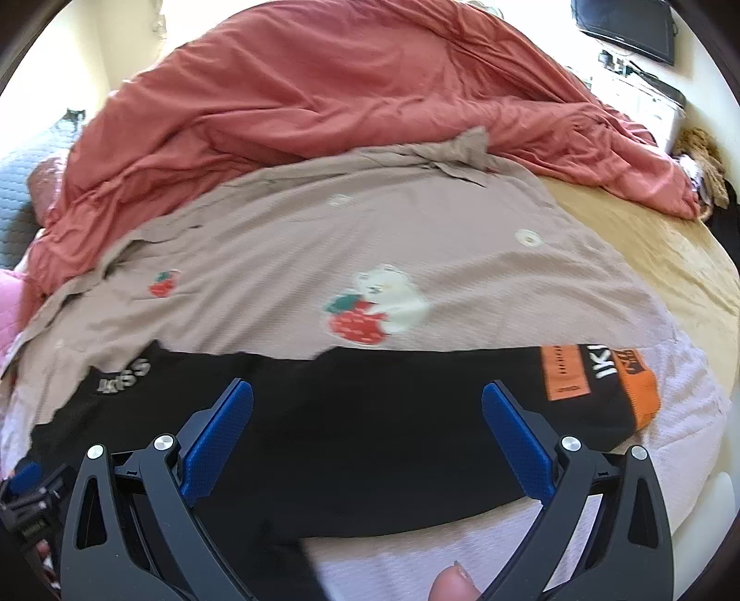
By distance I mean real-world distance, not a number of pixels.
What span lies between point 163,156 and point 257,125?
7.55 inches

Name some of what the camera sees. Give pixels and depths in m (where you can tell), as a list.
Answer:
- TV [624,23]
- orange cuff [643,393]
- red duvet [323,93]: 0.432 m

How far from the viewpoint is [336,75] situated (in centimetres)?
42.0

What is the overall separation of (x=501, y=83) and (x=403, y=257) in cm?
57.3

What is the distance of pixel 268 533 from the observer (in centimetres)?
13.7

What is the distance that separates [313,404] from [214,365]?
0.110 m

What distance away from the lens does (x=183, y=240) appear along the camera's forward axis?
38.4 centimetres

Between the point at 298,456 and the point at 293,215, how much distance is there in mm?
316

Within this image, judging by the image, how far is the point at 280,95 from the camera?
406 mm

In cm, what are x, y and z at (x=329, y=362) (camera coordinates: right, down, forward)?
(-3.0, 4.5, 21.6)

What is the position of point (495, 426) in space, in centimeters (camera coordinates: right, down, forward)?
(5.0, 4.8, 9.6)

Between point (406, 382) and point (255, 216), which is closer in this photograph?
point (406, 382)

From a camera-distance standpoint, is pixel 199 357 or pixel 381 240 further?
pixel 381 240

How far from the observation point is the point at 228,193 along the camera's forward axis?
15.88 inches

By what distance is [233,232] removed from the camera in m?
0.366

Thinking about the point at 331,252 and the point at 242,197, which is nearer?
the point at 331,252

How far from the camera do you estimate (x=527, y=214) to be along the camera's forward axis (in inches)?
13.44

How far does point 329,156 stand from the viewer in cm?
42.9
